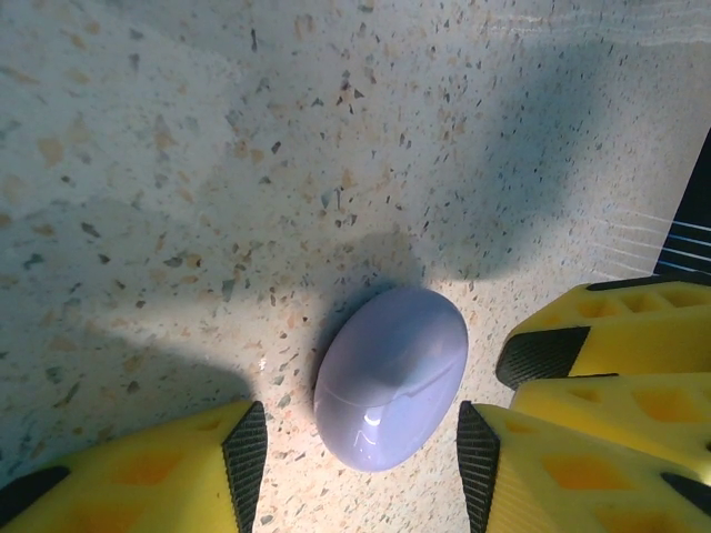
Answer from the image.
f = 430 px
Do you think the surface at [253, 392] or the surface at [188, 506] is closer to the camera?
the surface at [188, 506]
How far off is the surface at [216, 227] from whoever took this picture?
7.4cm
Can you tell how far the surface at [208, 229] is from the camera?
7.3cm
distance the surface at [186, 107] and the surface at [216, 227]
2.0cm
